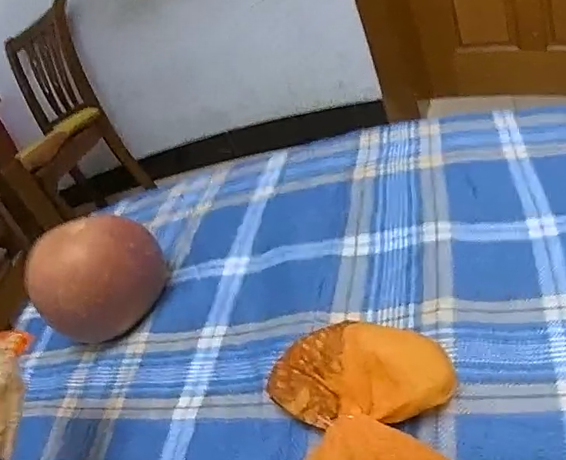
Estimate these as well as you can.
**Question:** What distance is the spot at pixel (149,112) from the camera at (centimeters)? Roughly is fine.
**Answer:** Roughly 175 centimeters

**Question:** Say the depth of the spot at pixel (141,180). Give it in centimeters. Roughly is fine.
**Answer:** Roughly 183 centimeters

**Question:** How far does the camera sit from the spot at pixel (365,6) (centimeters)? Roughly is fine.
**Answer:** Roughly 130 centimeters

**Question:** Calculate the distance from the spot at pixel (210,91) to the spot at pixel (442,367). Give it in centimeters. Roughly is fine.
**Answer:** Roughly 163 centimeters

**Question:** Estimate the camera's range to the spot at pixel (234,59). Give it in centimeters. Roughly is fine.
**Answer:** Roughly 153 centimeters

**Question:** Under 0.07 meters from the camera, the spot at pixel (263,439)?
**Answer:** No

